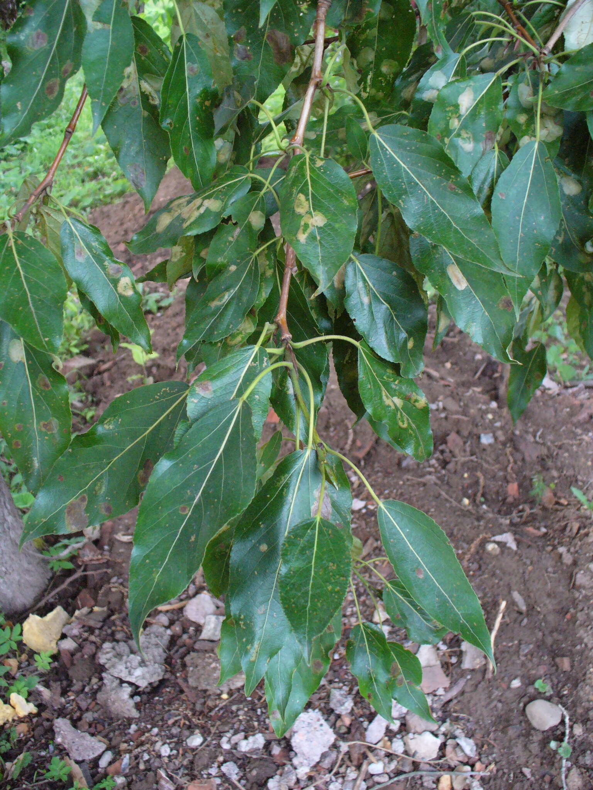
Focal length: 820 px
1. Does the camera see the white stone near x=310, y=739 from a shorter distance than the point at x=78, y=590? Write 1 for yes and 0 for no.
1
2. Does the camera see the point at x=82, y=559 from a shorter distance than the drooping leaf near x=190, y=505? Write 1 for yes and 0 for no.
0
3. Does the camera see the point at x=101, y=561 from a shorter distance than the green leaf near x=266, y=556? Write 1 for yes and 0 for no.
0
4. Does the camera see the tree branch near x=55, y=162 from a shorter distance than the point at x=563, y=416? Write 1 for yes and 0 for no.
1
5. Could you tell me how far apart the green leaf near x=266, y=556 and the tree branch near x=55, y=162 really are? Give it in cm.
23.0cm
